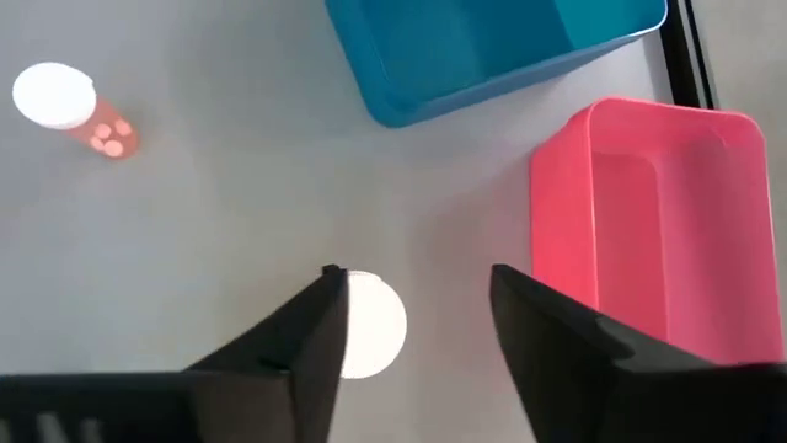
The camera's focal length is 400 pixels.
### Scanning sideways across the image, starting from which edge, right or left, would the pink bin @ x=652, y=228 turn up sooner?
right

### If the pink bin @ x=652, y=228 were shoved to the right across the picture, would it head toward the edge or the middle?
the edge

